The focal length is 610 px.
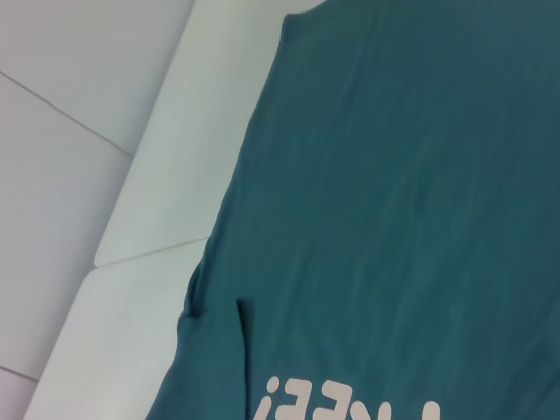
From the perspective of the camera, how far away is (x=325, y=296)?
48.9cm

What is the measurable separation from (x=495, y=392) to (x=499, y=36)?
283 millimetres

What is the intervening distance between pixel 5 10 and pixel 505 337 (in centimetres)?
87.0

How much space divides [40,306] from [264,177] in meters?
0.457

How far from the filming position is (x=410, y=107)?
52.6 centimetres

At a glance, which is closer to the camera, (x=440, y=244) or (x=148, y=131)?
(x=440, y=244)

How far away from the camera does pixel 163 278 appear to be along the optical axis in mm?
720

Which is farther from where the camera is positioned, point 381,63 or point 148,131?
point 148,131

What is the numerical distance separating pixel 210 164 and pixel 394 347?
16.77 inches

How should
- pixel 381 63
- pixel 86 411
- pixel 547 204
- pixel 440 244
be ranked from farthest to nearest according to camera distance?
pixel 86 411 → pixel 381 63 → pixel 440 244 → pixel 547 204

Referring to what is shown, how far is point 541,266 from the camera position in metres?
0.361

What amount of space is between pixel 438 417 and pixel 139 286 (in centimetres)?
48.1

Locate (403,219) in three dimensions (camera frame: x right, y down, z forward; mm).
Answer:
(94, 7, 465)

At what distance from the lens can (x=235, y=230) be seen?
645 millimetres

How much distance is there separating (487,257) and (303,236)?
194 mm

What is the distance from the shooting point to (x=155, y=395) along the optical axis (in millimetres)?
611

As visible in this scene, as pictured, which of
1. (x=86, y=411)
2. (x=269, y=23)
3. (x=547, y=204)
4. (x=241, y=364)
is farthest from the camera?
(x=269, y=23)

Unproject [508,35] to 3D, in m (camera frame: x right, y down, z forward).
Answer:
(0.176, -0.135, 0.480)

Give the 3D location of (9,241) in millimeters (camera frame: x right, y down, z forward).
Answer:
(-393, 46, 888)

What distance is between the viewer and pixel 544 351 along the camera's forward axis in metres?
0.334

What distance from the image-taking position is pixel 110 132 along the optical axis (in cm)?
101.1

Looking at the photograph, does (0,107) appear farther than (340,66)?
Yes

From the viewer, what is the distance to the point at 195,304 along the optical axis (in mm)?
619
